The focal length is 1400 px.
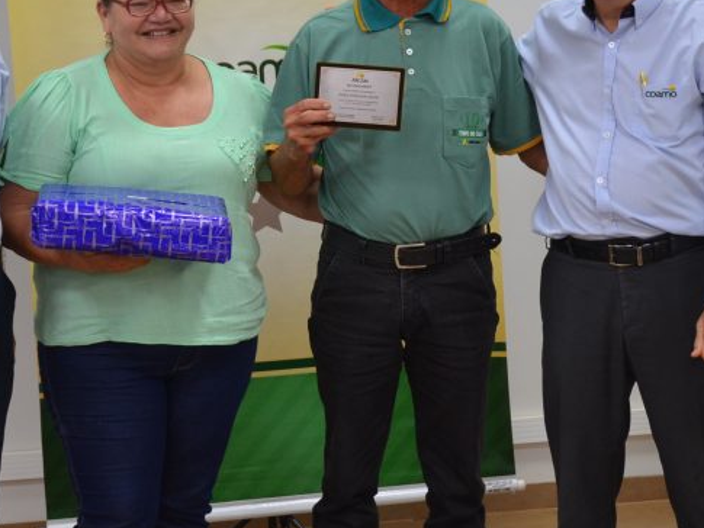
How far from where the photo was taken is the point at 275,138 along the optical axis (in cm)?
310

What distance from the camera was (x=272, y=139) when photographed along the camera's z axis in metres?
3.10

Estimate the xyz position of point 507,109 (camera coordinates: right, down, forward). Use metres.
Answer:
(0.35, -0.35, 3.15)

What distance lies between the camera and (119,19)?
2.88 meters

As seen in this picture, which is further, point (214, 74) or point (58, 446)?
point (58, 446)

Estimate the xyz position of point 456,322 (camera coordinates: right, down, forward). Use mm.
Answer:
(231, 130, 3097)

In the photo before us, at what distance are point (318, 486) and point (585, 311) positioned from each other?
5.09 ft

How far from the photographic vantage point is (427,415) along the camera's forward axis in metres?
3.20

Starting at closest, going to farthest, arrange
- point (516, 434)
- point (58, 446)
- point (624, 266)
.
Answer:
point (624, 266) < point (58, 446) < point (516, 434)

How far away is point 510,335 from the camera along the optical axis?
192 inches

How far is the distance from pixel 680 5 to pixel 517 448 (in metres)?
2.34

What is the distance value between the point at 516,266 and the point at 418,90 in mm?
1908

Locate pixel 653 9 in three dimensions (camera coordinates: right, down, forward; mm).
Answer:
(630, -532, 2904)

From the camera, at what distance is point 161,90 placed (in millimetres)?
2971

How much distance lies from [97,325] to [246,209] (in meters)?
0.41

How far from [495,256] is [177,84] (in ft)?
5.00

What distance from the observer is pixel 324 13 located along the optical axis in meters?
3.16

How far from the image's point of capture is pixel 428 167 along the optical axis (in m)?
3.05

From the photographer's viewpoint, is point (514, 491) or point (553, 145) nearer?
point (553, 145)

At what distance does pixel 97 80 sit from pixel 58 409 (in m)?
0.71

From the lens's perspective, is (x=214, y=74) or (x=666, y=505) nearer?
(x=214, y=74)

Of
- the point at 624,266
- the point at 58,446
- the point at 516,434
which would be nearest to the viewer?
the point at 624,266

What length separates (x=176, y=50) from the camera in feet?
9.52
